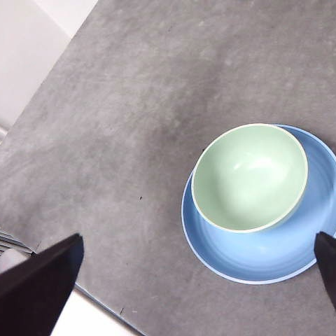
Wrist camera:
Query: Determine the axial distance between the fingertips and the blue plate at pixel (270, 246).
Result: 20.0 cm
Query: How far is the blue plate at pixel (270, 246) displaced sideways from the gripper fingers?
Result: Right by 8.2 cm
